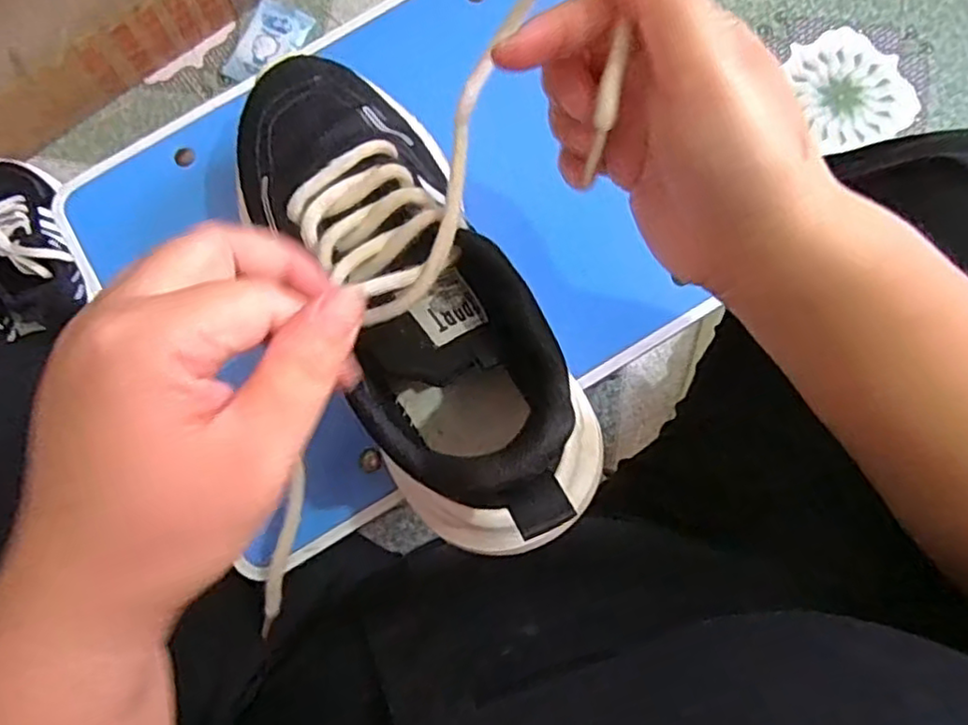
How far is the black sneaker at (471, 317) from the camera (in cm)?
28.2
